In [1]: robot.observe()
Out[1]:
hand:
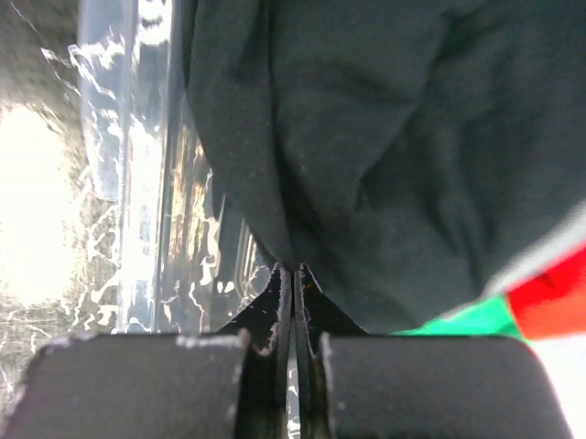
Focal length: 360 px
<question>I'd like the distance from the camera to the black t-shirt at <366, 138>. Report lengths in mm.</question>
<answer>181 mm.</answer>
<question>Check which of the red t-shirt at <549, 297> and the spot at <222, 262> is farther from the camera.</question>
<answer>The spot at <222, 262>.</answer>
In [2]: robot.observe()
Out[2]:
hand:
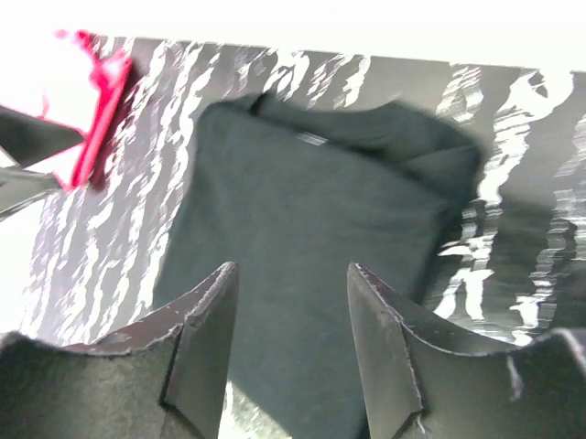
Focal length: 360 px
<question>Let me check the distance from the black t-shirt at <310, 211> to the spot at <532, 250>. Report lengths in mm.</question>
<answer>166 mm.</answer>
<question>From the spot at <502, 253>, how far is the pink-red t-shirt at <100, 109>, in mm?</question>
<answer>555 mm.</answer>
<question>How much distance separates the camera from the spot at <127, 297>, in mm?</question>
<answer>475 mm.</answer>
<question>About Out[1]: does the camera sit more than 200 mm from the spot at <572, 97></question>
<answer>Nope.</answer>
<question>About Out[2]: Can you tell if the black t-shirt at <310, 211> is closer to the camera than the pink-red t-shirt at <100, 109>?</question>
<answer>Yep.</answer>
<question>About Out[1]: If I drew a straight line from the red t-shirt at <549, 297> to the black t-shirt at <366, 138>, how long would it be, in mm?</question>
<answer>129 mm.</answer>
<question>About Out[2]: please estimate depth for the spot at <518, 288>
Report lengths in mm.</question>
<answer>219 mm.</answer>
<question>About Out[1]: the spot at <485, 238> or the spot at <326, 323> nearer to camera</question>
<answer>The spot at <326, 323>.</answer>
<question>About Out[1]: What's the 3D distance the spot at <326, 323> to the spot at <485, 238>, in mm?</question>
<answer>111 mm.</answer>
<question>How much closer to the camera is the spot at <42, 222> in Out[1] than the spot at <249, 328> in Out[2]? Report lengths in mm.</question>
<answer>124 mm.</answer>
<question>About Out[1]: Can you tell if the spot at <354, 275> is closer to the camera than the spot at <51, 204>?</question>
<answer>Yep.</answer>
